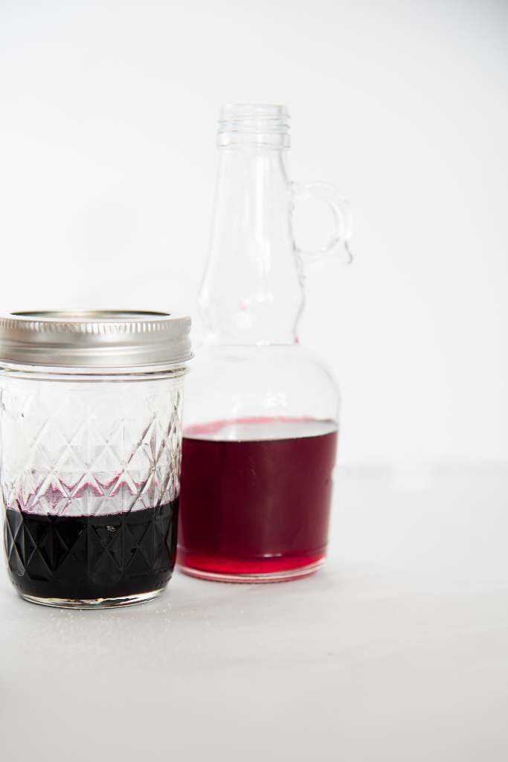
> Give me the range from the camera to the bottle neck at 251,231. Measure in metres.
It's roughly 0.673 metres from the lens.
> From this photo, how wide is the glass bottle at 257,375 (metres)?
My estimate is 0.058 metres.
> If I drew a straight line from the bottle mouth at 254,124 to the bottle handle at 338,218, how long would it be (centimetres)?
Straight line: 5.7 centimetres.
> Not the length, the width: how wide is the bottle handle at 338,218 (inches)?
Around 1.1 inches across.
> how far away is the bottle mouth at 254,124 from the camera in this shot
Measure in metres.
Estimated at 0.670 metres.
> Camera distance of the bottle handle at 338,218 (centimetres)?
The depth is 69.3 centimetres.
